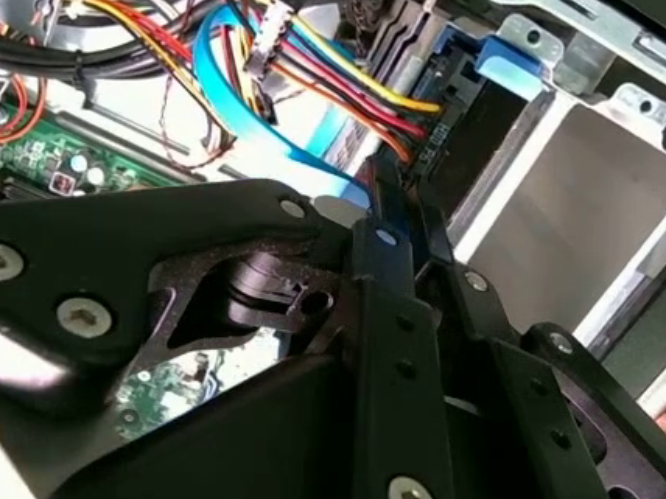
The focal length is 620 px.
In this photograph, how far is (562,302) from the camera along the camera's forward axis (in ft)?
0.752

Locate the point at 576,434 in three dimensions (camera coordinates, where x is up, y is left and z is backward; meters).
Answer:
(-0.027, -0.035, -0.088)

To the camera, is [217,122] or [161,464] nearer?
[161,464]

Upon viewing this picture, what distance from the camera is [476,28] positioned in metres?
0.153

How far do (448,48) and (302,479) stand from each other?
0.126 m

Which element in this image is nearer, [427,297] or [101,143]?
[427,297]

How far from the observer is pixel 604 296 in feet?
0.560

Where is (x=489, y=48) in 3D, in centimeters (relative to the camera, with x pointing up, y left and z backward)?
(4.9, -3.8, -14.9)

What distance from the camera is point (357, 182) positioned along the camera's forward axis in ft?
0.516

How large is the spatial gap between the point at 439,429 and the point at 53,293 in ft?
0.160

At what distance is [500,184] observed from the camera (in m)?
0.170

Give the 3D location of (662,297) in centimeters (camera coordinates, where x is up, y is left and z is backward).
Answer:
(-1.3, -8.9, -16.3)

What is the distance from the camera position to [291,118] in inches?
12.14

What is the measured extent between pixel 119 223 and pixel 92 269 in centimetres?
1.2

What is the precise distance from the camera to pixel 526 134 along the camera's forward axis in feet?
0.544

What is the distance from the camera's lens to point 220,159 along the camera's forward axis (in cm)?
30.7

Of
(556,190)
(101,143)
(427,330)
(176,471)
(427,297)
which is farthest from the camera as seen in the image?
(101,143)

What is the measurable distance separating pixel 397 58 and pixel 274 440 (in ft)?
0.507

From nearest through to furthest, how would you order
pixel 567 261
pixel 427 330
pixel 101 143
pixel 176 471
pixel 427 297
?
pixel 176 471
pixel 427 330
pixel 427 297
pixel 567 261
pixel 101 143

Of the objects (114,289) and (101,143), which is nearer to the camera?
(114,289)

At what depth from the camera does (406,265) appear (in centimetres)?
11.6

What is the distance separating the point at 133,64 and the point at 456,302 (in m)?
0.193

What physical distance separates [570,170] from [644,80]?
11.3 centimetres
